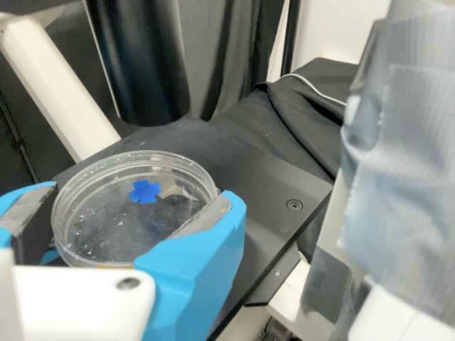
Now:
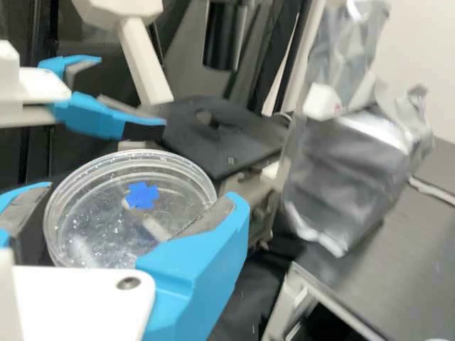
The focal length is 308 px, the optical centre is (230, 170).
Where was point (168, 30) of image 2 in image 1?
out of view
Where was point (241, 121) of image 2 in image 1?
[226, 171]
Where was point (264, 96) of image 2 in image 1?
[269, 47]
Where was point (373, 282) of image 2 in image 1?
out of view
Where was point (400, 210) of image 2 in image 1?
out of view
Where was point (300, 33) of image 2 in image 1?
out of view
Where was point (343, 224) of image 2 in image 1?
out of view
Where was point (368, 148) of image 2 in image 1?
out of view
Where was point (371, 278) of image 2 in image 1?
out of view
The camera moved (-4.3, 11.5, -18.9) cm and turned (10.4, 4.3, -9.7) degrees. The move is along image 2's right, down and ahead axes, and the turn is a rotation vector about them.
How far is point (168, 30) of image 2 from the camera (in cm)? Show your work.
In image 1: out of view, so can't triangulate
Depth by eye ~ 107.5 cm
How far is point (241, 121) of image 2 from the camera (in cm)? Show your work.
In image 1: (226, 171)
Lens distortion: small
Without the rotation = (226, 171) rotated by (-10.4, -4.3, 9.7) degrees = (198, 225)
Parallax in y = 225 - 121 = 104 px
Pixels from centre = 225 - 170 = 55 px
Depth = (focal length * move down - pixels from centre * move ahead) / parallax = (308 * 11.5 - 55 * (-18.9)) / 104 = (3542 - (-1039.5)) / 104 = 4581.5 / 104 = 44.1 cm
